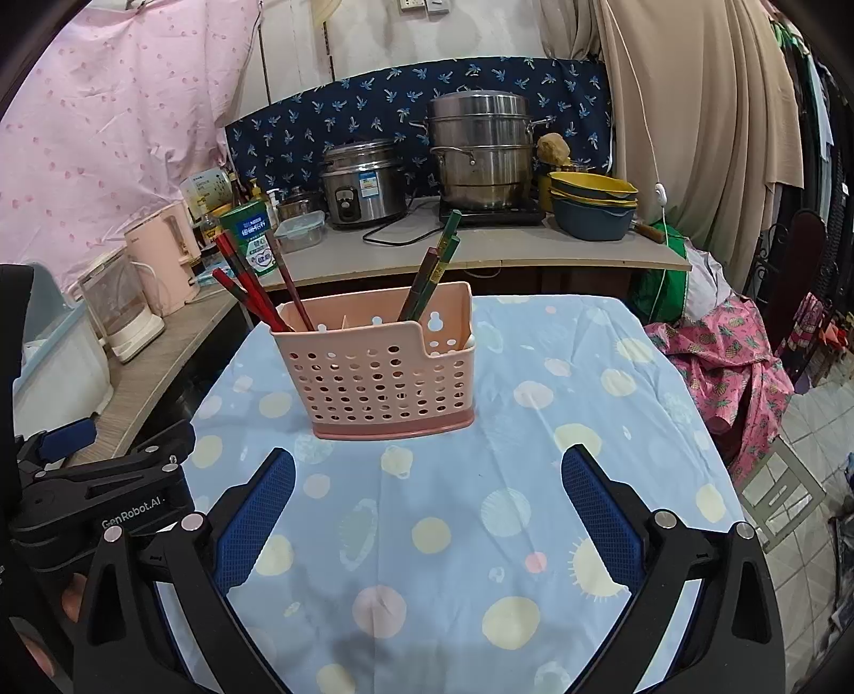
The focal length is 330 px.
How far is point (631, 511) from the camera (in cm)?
7.1
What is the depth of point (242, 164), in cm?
100.5
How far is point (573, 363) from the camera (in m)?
0.417
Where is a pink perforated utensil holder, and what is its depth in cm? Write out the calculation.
Position in the image: (369, 379)
Edges: (290, 374), (473, 355)
Apparent size = sqrt((473 - 290)^2 + (374 - 355)^2) = 184 px
Actual size ≈ 17.7 cm
Distance = focal length * actual size / apparent size = 330 * 17.7 / 184 = 31.7 cm
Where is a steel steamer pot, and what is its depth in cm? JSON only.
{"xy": [481, 133], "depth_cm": 64.7}
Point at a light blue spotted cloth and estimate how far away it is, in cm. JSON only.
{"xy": [431, 565], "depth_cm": 24.1}
